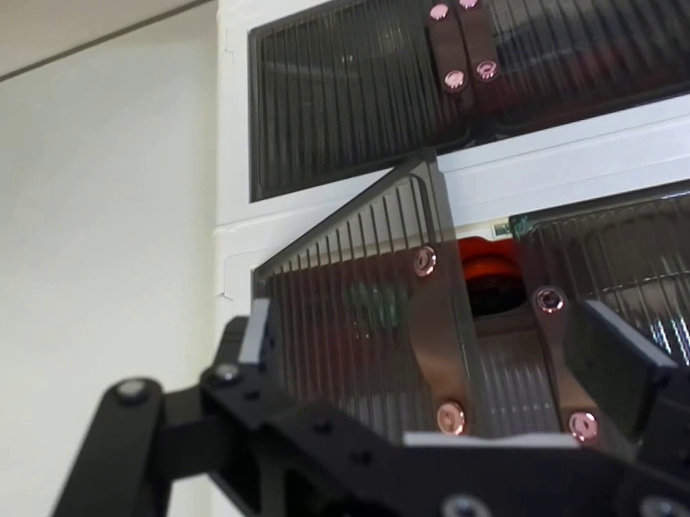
From this vantage point, how far off is pixel (x=257, y=413)?
Answer: ~102 mm
Does the camera see pixel (x=109, y=490) at a greater distance than pixel (x=617, y=207)? Write 1 for yes and 0 for no.
Answer: 0
what is distance of pixel (x=687, y=276) to the camera
Answer: ~326 mm
What depth does the camera see pixel (x=637, y=235) at?
Answer: ~343 mm
the depth at pixel (x=578, y=467)?
Answer: ~93 mm
distance camera pixel (x=647, y=276)
Answer: ~333 mm
If you stretched a string from pixel (x=109, y=490) straight to pixel (x=617, y=207), how long would it be?
Answer: ~351 mm
Determine the distance from pixel (x=257, y=413) to pixel (x=687, y=276).
Answer: ~316 mm
